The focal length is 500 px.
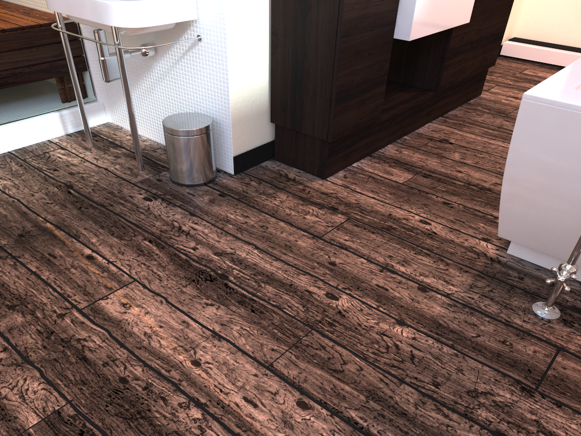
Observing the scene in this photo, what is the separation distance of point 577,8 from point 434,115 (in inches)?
84.2

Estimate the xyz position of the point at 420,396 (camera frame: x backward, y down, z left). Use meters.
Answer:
(-1.36, 0.43, -0.35)

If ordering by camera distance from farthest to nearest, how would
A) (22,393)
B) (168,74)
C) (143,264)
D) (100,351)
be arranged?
(168,74), (143,264), (100,351), (22,393)

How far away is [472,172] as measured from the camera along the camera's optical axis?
2491 mm

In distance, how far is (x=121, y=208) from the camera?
6.93 ft

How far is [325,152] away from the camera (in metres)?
2.30

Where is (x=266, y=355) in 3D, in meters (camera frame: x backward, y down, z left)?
(-1.46, 0.34, 0.07)

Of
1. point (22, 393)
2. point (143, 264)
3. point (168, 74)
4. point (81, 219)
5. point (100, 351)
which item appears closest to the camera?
point (22, 393)

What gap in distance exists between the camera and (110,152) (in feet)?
8.43

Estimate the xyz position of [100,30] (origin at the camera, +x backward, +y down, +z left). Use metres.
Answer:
(-2.10, -0.87, 0.80)

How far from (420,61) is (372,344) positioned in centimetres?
198

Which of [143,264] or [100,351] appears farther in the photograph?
[143,264]

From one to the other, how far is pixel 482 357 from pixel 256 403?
0.68 m

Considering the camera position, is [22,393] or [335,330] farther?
[335,330]

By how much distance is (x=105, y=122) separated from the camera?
290 centimetres

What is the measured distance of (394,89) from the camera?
2.91 meters

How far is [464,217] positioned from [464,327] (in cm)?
68

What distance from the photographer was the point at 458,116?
3.15 m

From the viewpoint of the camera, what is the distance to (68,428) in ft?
4.12

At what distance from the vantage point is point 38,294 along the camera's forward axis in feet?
5.41

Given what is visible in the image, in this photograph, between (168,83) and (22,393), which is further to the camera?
(168,83)

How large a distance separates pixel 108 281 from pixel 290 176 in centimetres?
102

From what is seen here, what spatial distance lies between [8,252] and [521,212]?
181cm
